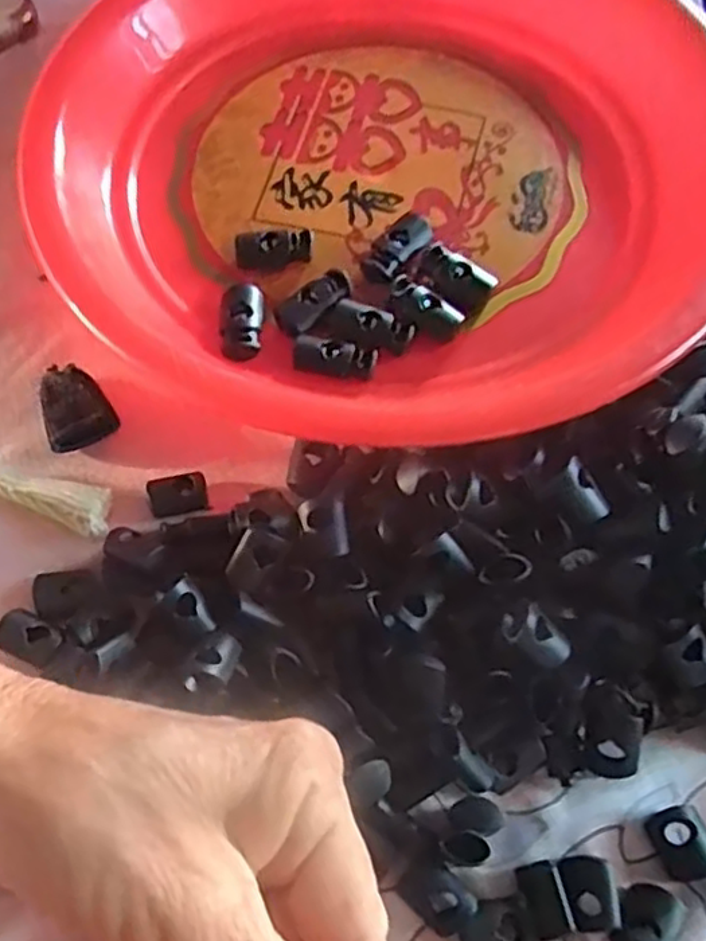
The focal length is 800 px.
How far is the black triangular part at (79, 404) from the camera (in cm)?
27.8
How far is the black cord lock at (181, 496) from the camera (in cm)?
27.1
